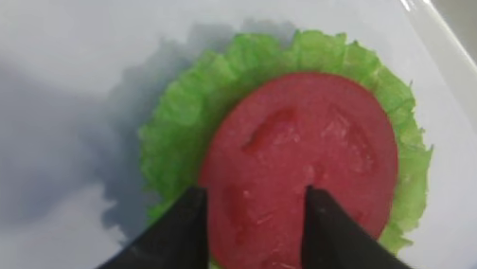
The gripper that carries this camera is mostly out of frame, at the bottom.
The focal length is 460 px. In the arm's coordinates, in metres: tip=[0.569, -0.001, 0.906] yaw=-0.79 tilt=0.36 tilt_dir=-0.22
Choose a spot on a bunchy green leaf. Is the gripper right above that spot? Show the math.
Bunchy green leaf: at (194, 105)
Where the gripper would land: (232, 221)
Error right in the image ≈ -0.007 m
Error up in the image ≈ 0.034 m
Image right, in the arm's axes = (cos(yaw), sin(yaw)) = (cos(-0.79), sin(-0.79)) = (0.704, -0.710)
Image up, in the arm's axes = (-sin(yaw), cos(yaw)) = (0.710, 0.704)
Move = error right × image right + error up × image up = -0.007 × (0.704, -0.710) + 0.034 × (0.710, 0.704) = (0.019, 0.029) m
New position = tip + move = (0.569, -0.001) + (0.019, 0.029) = (0.588, 0.028) m
Length of the move = √(0.019² + 0.029²) = 0.035 m
Lined up (within 0.02 m)? 0.035 ≥ 0.02, so no
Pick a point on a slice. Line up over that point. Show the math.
Slice: at (311, 129)
Where the gripper would land: (232, 221)
Error right in the image ≈ 0.026 m
Error up in the image ≈ 0.028 m
Image right, in the arm's axes = (cos(yaw), sin(yaw)) = (cos(-0.79), sin(-0.79)) = (0.704, -0.710)
Image up, in the arm's axes = (-sin(yaw), cos(yaw)) = (0.710, 0.704)
Move = error right × image right + error up × image up = 0.026 × (0.704, -0.710) + 0.028 × (0.710, 0.704) = (0.038, 0.001) m
New position = tip + move = (0.569, -0.001) + (0.038, 0.001) = (0.607, 0.000) m
Length of the move = √(0.038² + 0.001²) = 0.038 m
Lined up already (within 0.02 m)? 0.038 ≥ 0.02, so no
